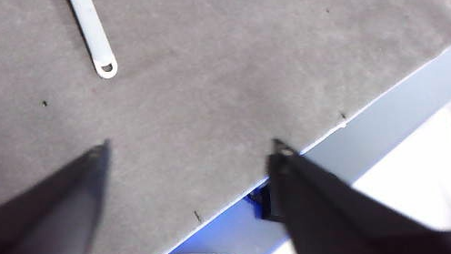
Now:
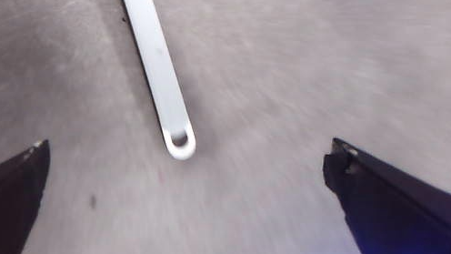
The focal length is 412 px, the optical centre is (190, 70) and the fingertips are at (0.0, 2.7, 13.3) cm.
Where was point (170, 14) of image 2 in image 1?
out of view
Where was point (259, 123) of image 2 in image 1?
[164, 62]
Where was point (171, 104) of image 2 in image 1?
[100, 44]
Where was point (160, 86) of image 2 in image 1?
[91, 33]
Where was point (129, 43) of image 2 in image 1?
[67, 10]
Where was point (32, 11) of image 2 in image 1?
out of view
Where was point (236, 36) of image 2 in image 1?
[146, 10]
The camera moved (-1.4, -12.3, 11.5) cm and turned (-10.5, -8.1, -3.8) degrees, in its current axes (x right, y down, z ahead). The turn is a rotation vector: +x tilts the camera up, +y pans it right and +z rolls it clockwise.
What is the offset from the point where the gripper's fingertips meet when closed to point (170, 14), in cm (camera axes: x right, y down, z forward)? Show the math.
Match in image 1: out of view, so can't triangulate
Depth ≈ 30.7 cm
Right of the camera = (x - centre x) * depth / focal length = (170 - 190) * 30.7 / 412 = -1.5 cm
Down from the camera = (y - centre y) * depth / focal length = (14 - 70) * 30.7 / 412 = -4.2 cm
From the fingertips = (right, down, depth) - fingertips = (-1.5, -4.2, 30.7) - (0.0, 2.7, 13.3) = (-1.5, -6.9, 17.4) cm
Between the fingers? no
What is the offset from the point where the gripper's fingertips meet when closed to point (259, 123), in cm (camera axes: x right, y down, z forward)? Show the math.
Match in image 1: (164, 62)
Lens distortion: small
Corrected for the turn = (164, 62) rotated by (10.5, 8.1, 3.8) degrees = (226, -15)
Disparity in y = -15 - 123 = -138 px
Pixels from centre = -15 - 70 = -85 px
Depth = (focal length * move down - pixels from centre * move ahead) / disparity = (412 * (-12.3) - (-85) * 11.5) / (-138) = (-5067.6 - (-977.5)) / (-138) = -4090.1 / (-138) = 29.6 cm
Right of the camera = (x - centre x) * depth / focal length = (259 - 190) * 29.6 / 412 = 5.0 cm
Down from the camera = (y - centre y) * depth / focal length = (123 - 70) * 29.6 / 412 = 3.8 cm
From the fingertips = (right, down, depth) - fingertips = (5.0, 3.8, 29.6) - (0.0, 2.7, 13.3) = (5.0, 1.1, 16.3) cm
Between the fingers? no
